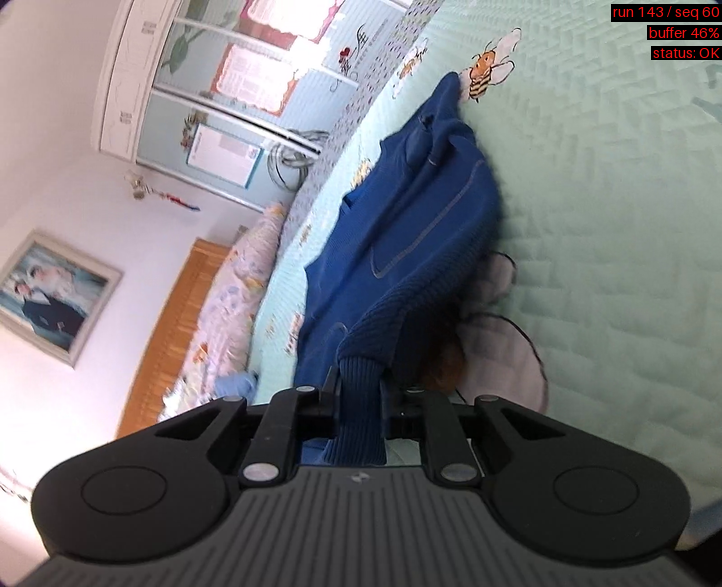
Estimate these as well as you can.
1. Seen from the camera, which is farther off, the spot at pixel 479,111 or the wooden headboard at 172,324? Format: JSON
{"result": "wooden headboard at 172,324"}
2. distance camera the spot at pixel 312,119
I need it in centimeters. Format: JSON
{"result_cm": 234.1}
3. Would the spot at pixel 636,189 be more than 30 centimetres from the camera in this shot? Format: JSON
{"result": false}
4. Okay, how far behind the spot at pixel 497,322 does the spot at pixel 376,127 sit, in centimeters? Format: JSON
{"result_cm": 50.3}
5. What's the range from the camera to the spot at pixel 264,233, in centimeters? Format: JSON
{"result_cm": 170.7}
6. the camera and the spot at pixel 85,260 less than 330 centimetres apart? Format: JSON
{"result": true}
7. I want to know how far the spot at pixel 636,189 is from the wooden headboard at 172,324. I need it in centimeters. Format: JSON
{"result_cm": 197.4}
